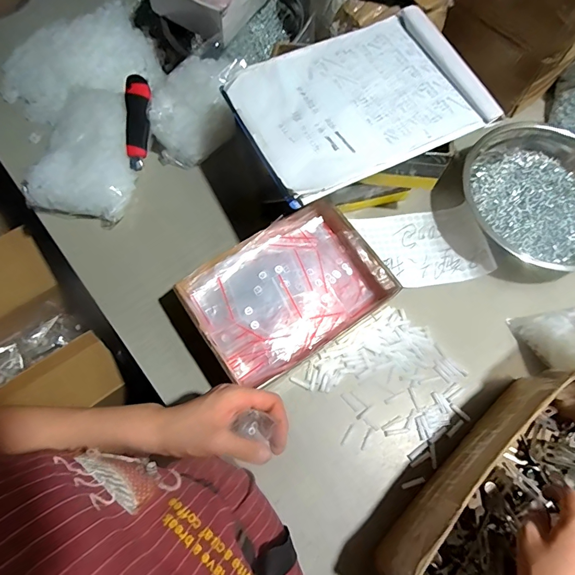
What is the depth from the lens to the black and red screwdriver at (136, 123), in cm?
62.4
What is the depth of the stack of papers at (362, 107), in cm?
51.4
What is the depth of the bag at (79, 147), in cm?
62.5
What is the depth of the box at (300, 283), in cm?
54.5
